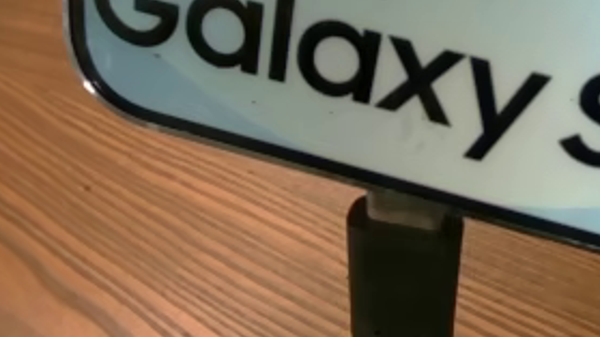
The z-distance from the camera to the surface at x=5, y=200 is 20.7 inches.
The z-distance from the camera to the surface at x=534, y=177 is 2.4 inches.
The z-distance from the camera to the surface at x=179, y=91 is 2.7 inches.
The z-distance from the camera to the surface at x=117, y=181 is 18.7 inches.
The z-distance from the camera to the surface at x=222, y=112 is 2.7 inches.
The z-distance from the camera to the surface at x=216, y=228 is 16.8 inches.
